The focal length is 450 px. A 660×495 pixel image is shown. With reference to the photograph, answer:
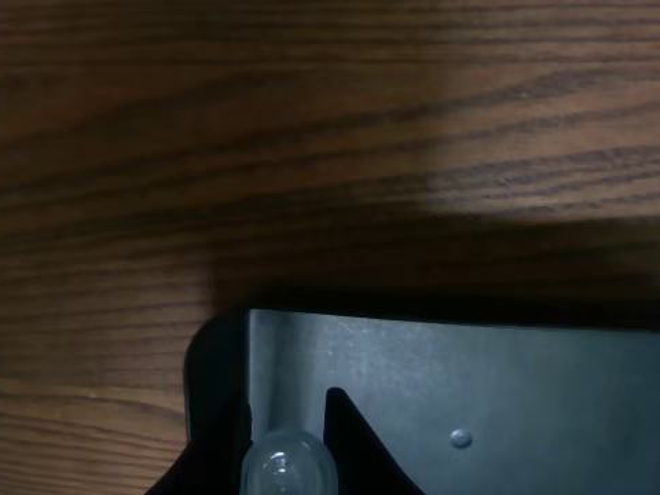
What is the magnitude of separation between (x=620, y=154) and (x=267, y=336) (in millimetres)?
132

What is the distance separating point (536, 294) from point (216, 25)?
0.466 ft

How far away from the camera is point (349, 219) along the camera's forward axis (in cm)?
15.6

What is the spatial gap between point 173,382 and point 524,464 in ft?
0.444

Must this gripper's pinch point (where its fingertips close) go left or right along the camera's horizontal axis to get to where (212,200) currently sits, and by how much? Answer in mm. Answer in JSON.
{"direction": "left", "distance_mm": 32}

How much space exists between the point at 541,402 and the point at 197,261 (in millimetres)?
133

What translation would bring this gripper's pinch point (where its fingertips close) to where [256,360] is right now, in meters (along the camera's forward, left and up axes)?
(0.066, 0.018, -0.006)

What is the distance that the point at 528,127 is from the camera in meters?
0.150

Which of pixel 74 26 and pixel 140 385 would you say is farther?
pixel 140 385

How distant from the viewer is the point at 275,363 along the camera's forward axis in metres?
0.162

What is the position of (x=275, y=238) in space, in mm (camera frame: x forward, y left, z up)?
(158, 20, 3)

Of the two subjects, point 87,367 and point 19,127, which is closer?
point 19,127

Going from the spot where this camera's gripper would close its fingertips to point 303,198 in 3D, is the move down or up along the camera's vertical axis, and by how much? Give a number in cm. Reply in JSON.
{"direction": "up", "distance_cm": 5.3}

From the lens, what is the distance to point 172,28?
14.3 centimetres

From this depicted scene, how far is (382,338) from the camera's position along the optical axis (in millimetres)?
160

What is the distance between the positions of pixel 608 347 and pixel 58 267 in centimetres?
20.0

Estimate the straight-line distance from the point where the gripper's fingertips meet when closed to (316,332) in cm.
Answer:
6.4

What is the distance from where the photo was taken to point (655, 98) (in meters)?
0.149

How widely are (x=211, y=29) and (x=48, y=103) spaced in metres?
0.064

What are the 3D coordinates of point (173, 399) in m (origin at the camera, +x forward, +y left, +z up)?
(0.176, 0.064, -0.062)

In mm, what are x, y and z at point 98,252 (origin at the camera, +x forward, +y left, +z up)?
(160, 88, -2)

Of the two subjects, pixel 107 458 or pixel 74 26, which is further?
pixel 107 458

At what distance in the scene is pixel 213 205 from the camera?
0.156 metres

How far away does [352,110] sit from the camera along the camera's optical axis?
0.488 feet

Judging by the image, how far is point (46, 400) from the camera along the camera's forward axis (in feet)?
0.576
